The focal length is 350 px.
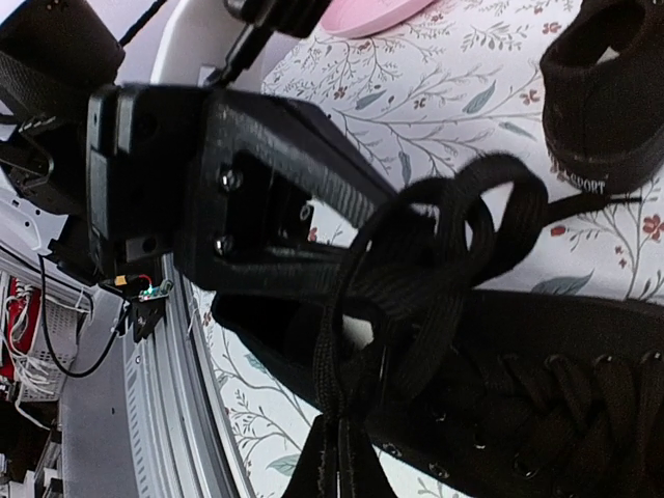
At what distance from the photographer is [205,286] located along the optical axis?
0.11m

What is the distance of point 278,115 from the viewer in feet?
0.33

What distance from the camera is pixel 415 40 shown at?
292 millimetres

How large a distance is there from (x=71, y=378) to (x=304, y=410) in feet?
2.18

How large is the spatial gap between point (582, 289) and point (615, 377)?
6.1 cm

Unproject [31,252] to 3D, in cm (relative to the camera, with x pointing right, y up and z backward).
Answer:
(-58.4, -1.1, -51.2)

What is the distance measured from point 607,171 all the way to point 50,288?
2.712ft

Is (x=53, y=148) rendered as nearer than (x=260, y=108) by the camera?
No

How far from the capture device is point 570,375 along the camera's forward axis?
91mm

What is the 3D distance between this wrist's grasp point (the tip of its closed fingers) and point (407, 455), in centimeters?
5.2

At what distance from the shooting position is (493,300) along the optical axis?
127mm

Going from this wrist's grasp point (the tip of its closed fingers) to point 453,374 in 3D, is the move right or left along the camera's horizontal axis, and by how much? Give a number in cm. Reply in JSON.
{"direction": "right", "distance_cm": 4.3}

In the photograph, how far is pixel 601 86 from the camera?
3.87 inches

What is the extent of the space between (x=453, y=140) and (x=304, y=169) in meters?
0.16

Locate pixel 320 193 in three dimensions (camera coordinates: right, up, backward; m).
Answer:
(-0.003, 0.014, -0.092)

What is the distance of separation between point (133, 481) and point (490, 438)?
36.6cm

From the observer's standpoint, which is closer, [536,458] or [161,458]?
[536,458]

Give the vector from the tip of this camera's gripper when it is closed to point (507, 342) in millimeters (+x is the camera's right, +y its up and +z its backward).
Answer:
(60, 18, -19)

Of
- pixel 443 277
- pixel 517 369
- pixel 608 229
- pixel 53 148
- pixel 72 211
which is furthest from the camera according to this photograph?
pixel 72 211

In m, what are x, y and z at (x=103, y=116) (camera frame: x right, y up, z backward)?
(-0.066, 0.037, -0.082)

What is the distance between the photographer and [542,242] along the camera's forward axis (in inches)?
5.93

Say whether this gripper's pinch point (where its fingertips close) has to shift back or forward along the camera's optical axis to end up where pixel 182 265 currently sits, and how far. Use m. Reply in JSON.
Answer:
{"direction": "forward", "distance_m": 0.024}

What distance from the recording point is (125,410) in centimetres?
34.2

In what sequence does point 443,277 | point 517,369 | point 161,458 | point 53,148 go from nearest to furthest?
point 443,277
point 517,369
point 53,148
point 161,458

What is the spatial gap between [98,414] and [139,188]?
1.606 feet

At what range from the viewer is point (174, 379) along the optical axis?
29.9cm
